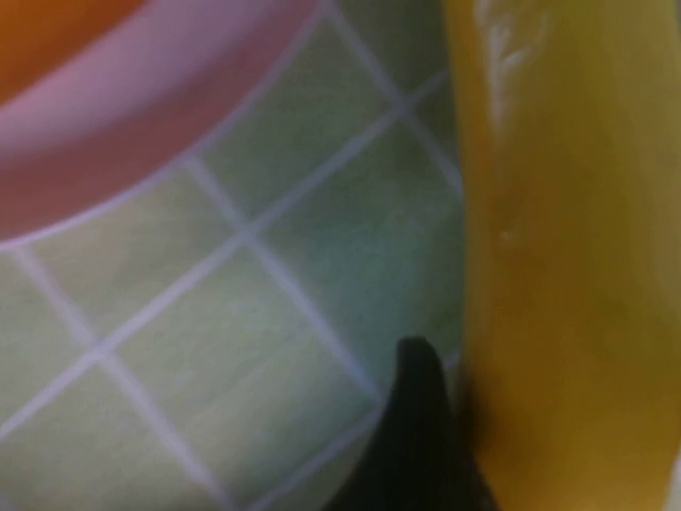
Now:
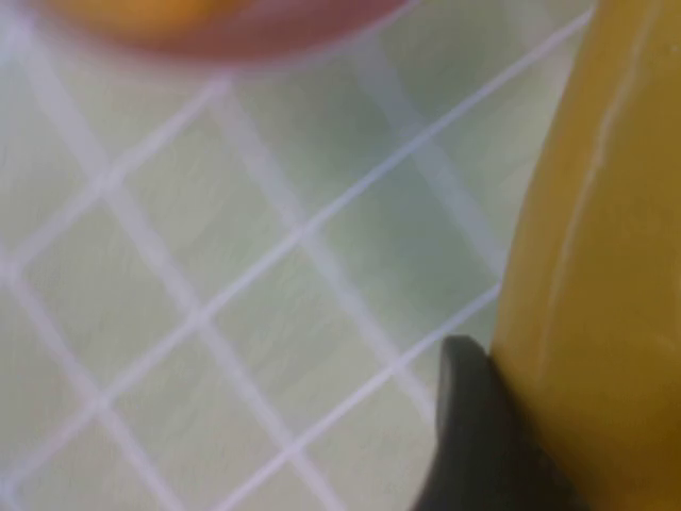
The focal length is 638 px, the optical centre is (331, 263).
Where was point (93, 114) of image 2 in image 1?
out of view
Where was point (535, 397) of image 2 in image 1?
moved
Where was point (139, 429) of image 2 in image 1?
out of view
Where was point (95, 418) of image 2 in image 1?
out of view
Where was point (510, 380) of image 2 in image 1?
on the gripper
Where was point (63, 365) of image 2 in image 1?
out of view
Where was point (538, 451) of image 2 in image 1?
on the gripper
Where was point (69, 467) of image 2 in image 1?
out of view
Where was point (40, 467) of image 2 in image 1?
out of view
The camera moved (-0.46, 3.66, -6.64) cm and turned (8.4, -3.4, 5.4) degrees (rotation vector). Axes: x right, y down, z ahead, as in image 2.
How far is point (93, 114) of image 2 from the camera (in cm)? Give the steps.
Same point in image 1: out of view, so can't triangulate
Depth by eye ≈ 19.4 cm
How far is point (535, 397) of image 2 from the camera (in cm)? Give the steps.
Same point in image 1: it moved, so can't triangulate
Depth by eye ≈ 8.9 cm
